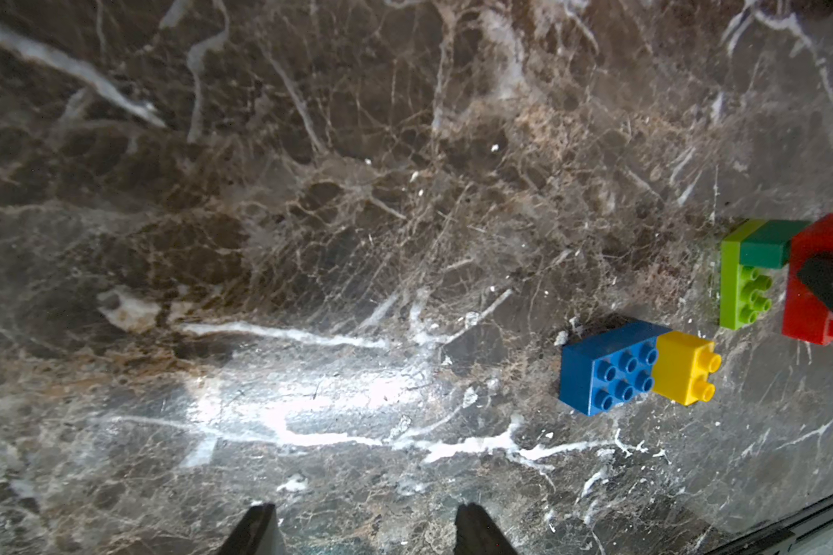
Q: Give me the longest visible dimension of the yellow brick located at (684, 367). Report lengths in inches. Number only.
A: 1.4
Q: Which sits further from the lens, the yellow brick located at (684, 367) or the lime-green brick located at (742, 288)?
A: lime-green brick
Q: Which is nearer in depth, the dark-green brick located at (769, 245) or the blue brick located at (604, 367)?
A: blue brick
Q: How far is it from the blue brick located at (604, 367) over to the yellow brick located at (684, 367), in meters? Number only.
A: 0.046
